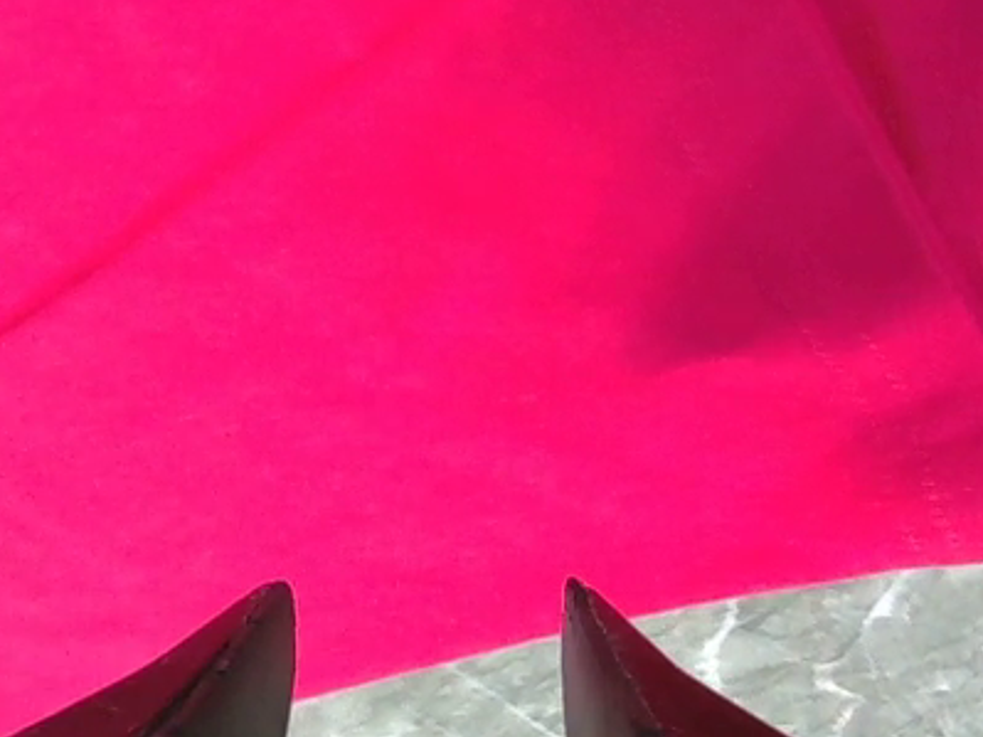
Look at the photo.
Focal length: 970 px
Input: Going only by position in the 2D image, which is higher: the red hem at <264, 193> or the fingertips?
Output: In the 2D image, the red hem at <264, 193> appears higher than the fingertips.
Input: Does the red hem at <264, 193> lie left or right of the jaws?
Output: Left!
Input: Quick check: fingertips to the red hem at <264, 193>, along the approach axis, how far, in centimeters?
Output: It's 5.4 cm.
